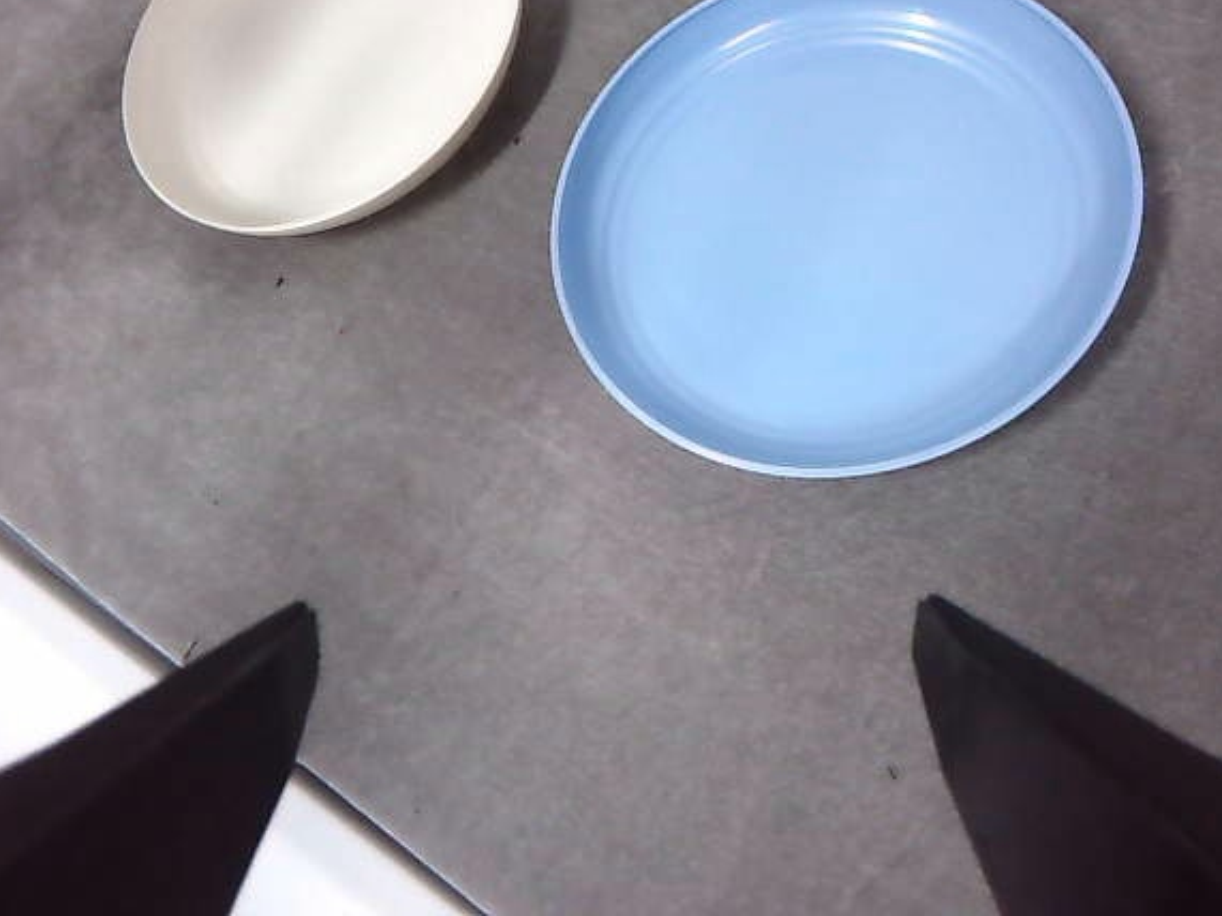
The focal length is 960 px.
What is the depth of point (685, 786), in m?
0.314
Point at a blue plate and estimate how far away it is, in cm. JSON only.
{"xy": [848, 215], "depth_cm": 35.4}
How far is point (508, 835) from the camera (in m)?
0.325
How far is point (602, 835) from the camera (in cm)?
31.6
